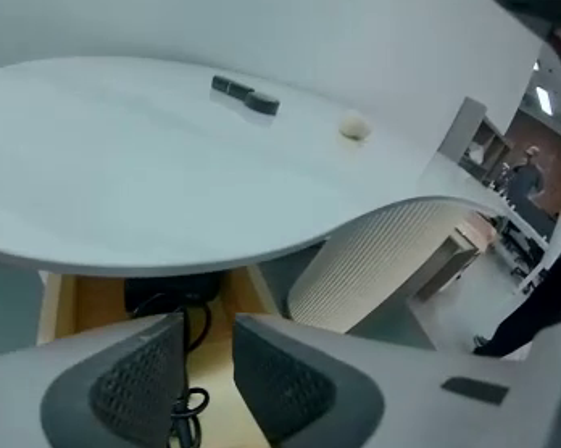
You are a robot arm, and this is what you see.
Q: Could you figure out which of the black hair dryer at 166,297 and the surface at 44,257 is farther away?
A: black hair dryer at 166,297
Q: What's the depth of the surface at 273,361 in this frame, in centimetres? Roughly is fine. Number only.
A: 9
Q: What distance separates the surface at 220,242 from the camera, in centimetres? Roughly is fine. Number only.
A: 11
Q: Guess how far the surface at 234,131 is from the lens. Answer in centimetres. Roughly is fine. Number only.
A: 23
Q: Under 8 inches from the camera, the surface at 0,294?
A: Nope.
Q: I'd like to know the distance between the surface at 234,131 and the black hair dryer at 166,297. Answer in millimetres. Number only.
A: 197
